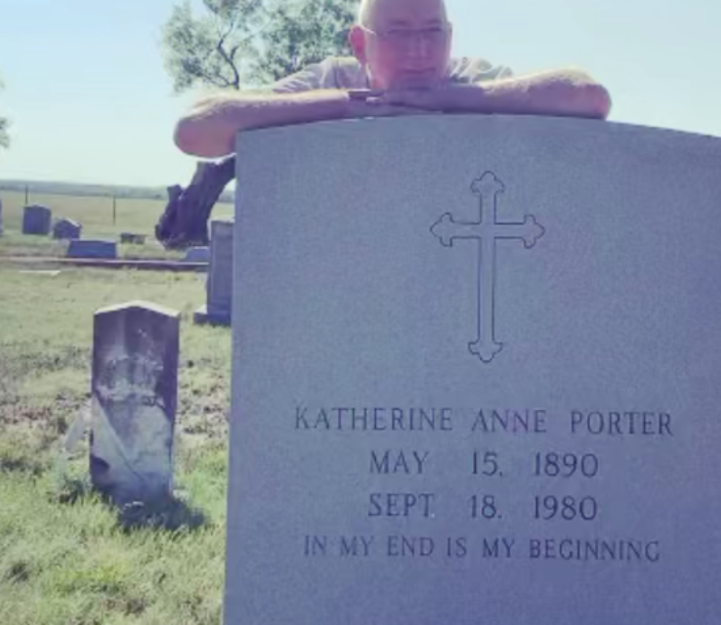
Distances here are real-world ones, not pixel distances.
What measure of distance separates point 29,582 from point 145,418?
180 centimetres

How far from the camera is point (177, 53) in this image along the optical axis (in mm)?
53201

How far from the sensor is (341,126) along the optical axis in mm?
3391

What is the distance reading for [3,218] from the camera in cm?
6206

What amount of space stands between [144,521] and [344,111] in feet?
11.7

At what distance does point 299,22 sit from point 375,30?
48.4 meters

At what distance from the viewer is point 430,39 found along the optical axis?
3.60 metres

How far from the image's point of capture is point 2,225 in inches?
2085

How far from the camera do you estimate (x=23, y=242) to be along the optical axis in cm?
3982

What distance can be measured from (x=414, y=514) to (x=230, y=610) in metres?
0.54

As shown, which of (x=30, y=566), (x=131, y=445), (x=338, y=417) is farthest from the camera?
(x=131, y=445)

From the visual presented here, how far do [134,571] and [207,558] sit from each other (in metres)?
0.36

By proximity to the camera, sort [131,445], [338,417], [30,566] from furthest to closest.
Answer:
[131,445], [30,566], [338,417]

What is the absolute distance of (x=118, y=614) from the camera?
16.6 feet

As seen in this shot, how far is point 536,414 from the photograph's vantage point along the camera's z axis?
10.9 ft

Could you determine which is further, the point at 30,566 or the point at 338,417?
the point at 30,566

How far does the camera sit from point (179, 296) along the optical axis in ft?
71.2

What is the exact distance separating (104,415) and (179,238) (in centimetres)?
3095

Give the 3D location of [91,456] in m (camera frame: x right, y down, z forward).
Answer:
(-1.49, 0.80, 7.31)

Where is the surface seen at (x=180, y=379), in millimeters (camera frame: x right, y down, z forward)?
(-1647, 622, 12101)

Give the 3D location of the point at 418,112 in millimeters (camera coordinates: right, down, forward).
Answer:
(156, -527, 3479)

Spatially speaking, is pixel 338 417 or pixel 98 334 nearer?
pixel 338 417

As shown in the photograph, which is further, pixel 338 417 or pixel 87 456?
pixel 87 456
